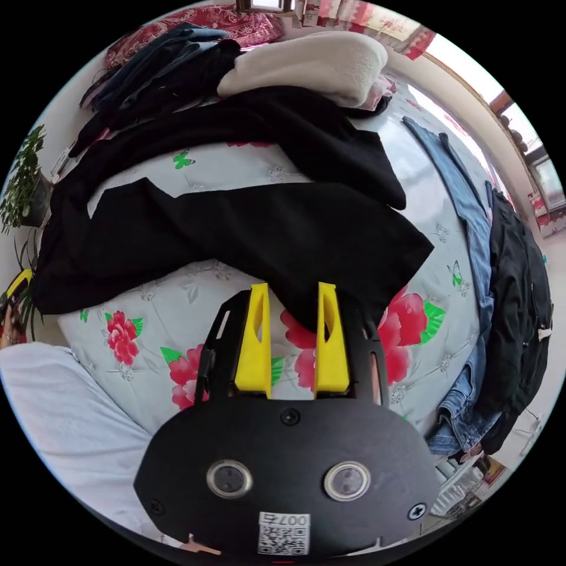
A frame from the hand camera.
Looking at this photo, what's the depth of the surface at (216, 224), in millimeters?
156
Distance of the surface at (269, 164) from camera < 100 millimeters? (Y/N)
N.
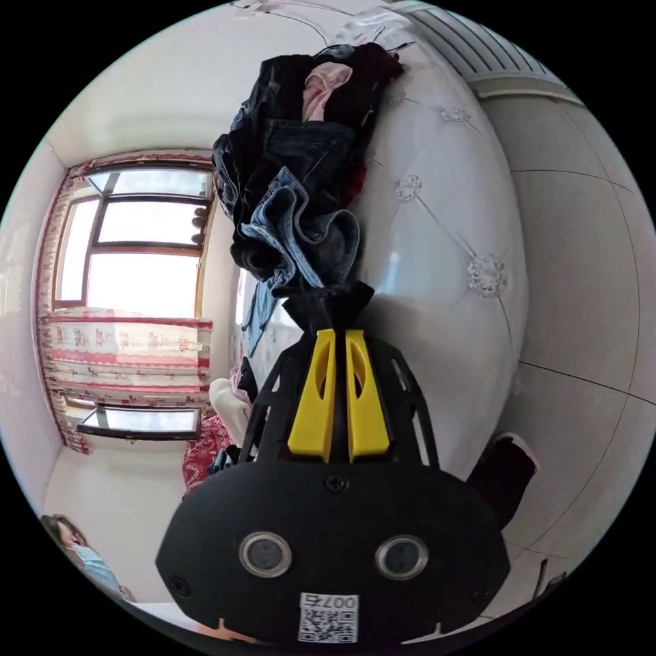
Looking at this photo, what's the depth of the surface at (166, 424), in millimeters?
1363
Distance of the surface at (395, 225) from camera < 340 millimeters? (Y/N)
Y.
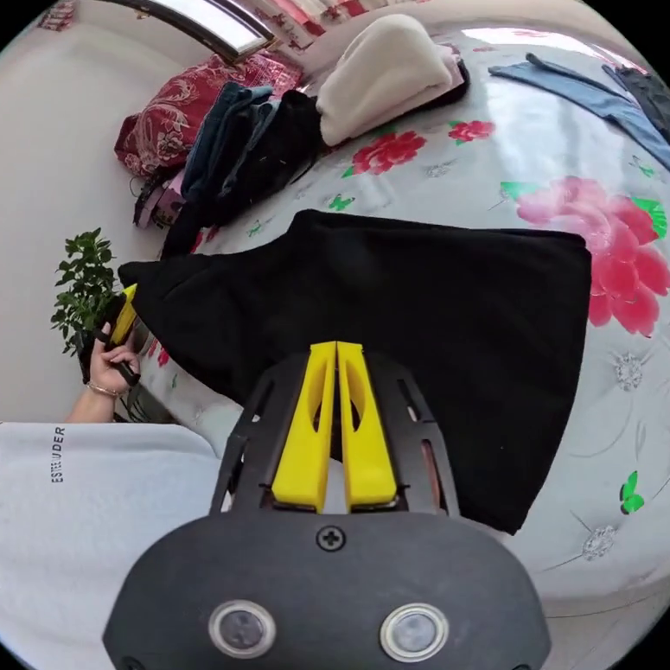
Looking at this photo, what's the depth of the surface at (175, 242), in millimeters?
757
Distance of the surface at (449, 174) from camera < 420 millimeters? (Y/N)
Y.
